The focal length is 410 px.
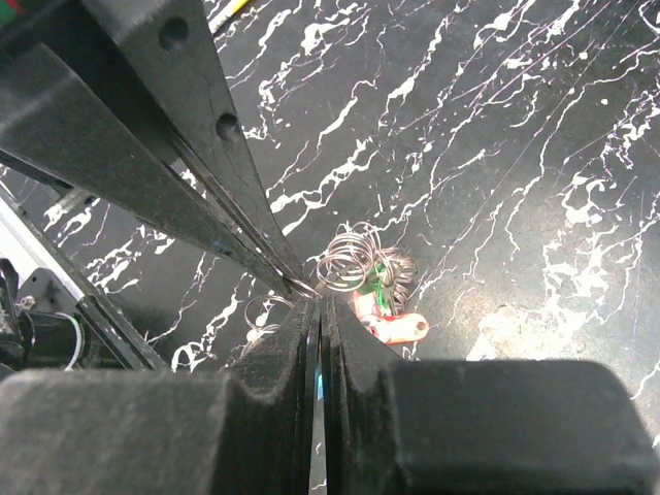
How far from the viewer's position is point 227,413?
37mm

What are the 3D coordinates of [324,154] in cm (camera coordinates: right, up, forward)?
(-0.6, 9.3, 38.9)

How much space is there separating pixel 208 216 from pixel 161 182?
0.065 feet

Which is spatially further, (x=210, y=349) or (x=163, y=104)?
(x=210, y=349)

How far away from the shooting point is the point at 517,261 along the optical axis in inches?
12.48

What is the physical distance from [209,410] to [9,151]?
0.081 meters

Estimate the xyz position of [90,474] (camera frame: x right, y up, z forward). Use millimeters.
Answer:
(-17, -16, 29)

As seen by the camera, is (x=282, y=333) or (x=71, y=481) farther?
(x=282, y=333)

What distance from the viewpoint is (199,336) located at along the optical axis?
14.74 inches

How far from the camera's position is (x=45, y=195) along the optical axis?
1.573 feet

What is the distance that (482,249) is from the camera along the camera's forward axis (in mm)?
327

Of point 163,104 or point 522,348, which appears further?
point 522,348

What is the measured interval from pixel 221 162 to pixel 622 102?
353 mm

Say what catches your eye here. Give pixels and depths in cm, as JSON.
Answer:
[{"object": "red key", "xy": [397, 328], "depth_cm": 32.7}]

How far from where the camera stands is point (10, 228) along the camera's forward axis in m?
0.483

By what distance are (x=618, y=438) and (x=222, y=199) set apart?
12.1 cm

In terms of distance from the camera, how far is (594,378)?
3.4 cm

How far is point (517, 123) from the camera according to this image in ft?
1.137
